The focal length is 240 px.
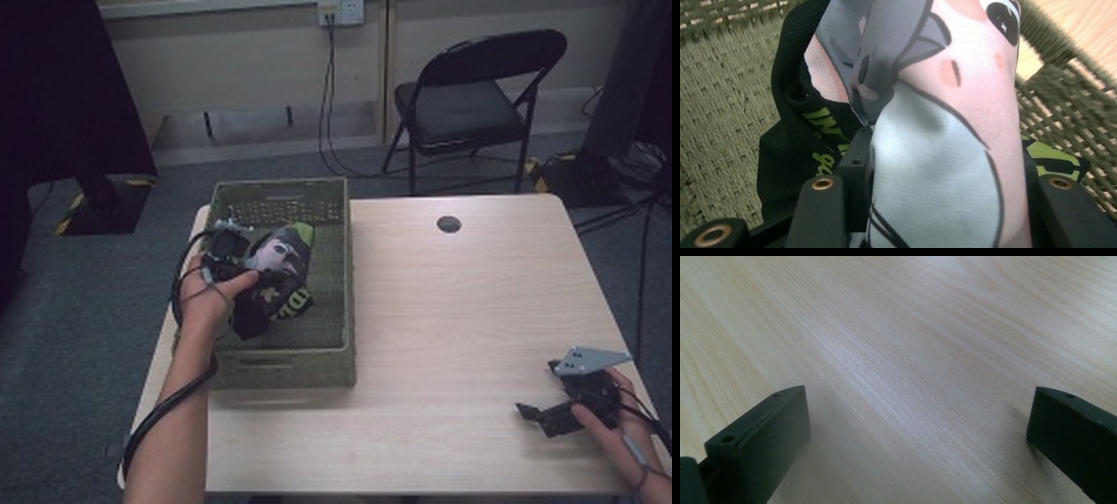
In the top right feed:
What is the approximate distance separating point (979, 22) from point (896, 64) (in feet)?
0.080

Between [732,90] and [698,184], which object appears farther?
[732,90]

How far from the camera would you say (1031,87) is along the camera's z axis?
0.184m

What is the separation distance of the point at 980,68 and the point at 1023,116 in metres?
0.172

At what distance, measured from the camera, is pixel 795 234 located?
54mm

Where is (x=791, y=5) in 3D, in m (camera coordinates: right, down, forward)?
(-0.119, -0.131, 0.273)

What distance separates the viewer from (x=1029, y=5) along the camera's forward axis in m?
0.156

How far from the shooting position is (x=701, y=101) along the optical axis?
0.695 ft

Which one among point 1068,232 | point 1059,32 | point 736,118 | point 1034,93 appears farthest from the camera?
point 736,118

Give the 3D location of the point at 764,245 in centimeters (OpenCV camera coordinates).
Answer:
(-3.7, 3.3, 6.7)

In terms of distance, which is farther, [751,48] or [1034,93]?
[751,48]

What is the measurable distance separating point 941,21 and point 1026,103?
6.46 inches

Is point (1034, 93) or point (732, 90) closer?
point (1034, 93)

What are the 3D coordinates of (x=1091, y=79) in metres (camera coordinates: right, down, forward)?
(0.118, -0.027, 0.145)

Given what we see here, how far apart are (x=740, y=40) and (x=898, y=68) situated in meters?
0.247

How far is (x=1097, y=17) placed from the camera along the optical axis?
1.209ft

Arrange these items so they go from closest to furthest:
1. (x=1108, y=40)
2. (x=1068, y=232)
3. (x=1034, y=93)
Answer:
(x=1068, y=232) → (x=1034, y=93) → (x=1108, y=40)

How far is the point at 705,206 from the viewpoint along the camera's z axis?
18.0cm

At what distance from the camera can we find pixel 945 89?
0.059 meters

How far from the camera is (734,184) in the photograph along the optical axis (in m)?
0.189

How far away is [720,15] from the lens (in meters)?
0.240

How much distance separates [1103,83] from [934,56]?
138mm

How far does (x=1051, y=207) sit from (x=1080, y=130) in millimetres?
142
